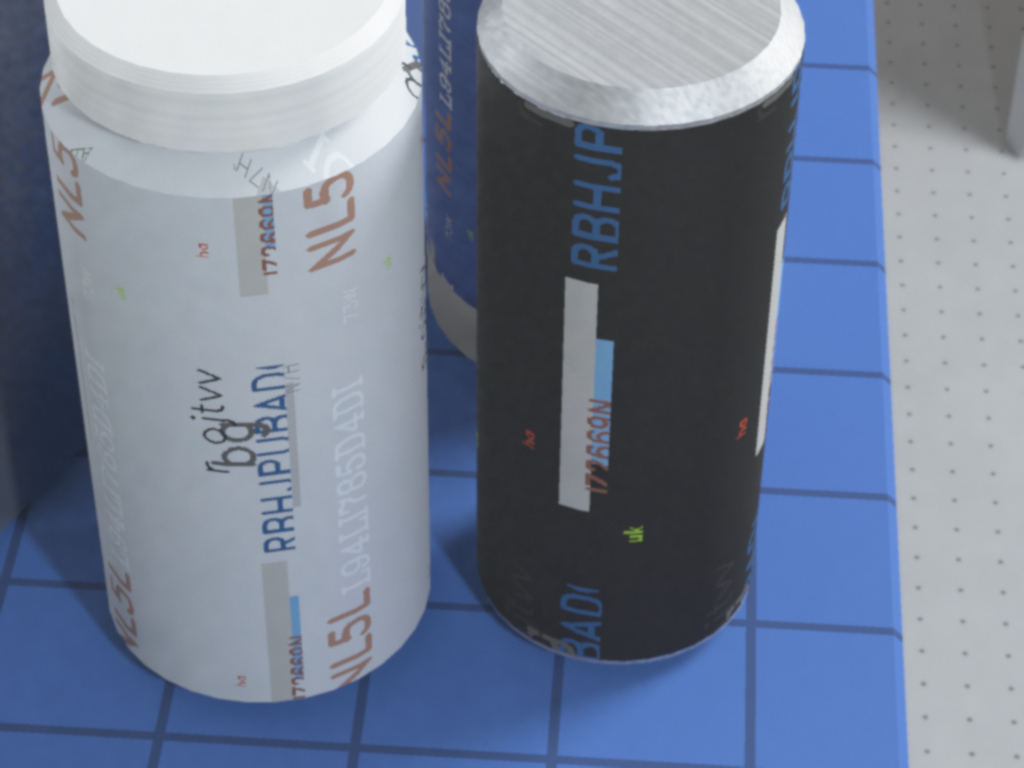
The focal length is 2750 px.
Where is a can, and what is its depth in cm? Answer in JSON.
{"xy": [627, 310], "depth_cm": 45.2}
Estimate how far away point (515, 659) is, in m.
0.518
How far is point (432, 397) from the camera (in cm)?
57.0
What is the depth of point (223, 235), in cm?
42.6
